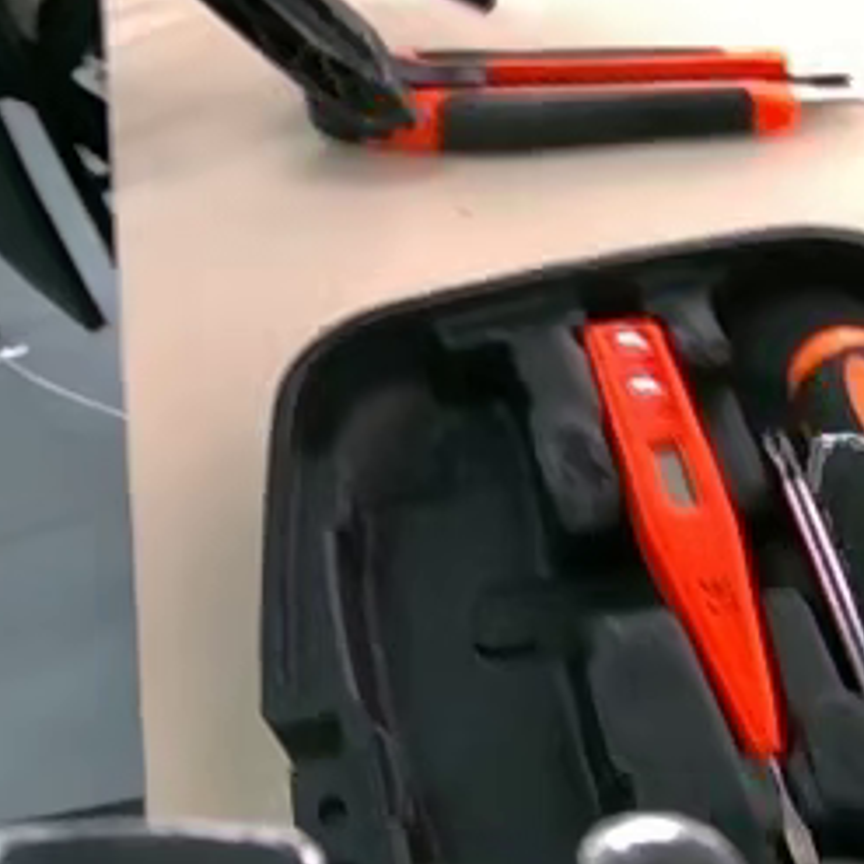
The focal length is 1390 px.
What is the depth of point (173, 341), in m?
0.357
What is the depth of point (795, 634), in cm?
23.4
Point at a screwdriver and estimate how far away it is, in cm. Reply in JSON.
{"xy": [673, 473], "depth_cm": 26.3}
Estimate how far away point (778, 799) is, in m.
0.212
